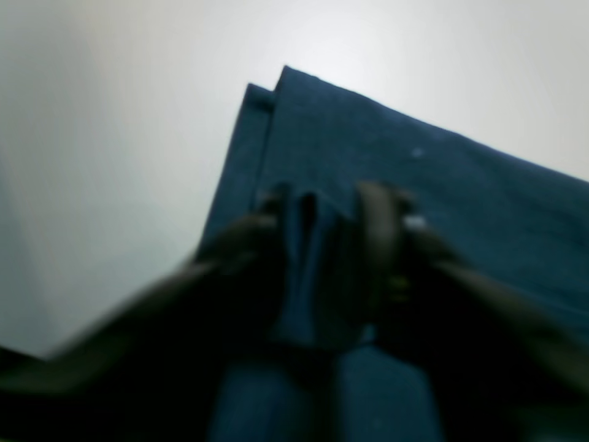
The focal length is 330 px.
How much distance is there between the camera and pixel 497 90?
0.16 m

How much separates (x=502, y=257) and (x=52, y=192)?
0.19 m

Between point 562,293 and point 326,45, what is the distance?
16.0cm

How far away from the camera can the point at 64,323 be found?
0.449 feet

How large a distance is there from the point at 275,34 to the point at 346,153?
0.07 metres

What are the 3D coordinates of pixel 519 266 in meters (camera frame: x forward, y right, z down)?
(0.142, 0.103, 0.021)

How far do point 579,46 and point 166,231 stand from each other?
9.28 inches

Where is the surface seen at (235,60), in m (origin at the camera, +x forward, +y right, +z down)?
(0.151, -0.025, -0.071)

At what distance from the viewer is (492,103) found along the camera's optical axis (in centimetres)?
16.1

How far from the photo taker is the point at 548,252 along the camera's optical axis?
0.473 feet

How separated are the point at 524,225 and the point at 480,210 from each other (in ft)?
0.08

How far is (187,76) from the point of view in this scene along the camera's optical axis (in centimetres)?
14.8

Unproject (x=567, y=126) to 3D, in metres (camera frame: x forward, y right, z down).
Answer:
(0.164, 0.146, -0.051)

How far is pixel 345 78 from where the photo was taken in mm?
155

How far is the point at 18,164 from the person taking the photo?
0.459ft

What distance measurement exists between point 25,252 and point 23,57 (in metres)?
0.08

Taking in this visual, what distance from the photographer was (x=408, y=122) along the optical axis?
0.15 metres

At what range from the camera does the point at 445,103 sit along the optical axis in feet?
0.52
